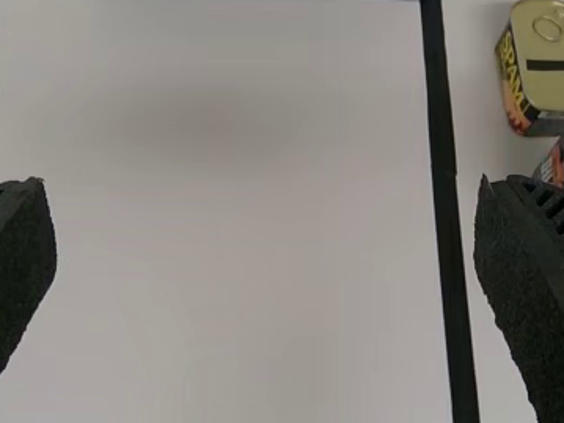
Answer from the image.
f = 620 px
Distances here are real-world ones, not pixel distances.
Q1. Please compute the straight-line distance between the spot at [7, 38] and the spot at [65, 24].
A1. Roughly 0.050m

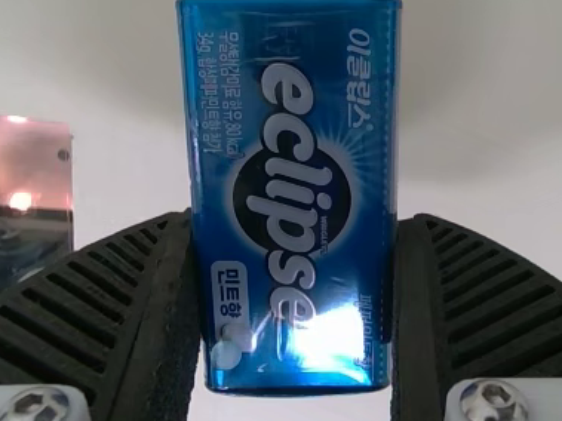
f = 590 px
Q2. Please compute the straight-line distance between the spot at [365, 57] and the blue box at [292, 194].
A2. Roughly 0.027m

